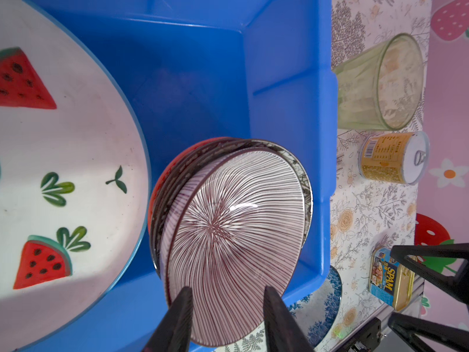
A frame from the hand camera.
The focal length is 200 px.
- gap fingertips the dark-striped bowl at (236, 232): 6.8 centimetres
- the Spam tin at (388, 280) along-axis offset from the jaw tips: 19.3 centimetres
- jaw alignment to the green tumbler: right: 15.2 centimetres; up: 8.5 centimetres
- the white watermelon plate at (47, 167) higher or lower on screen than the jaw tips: higher
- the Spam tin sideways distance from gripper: right: 30.7 centimetres
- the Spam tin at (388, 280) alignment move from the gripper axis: right: 30.7 centimetres; down: 23.2 centimetres
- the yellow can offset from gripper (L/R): right: 24.4 centimetres
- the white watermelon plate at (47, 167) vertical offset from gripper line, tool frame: up: 3.9 centimetres
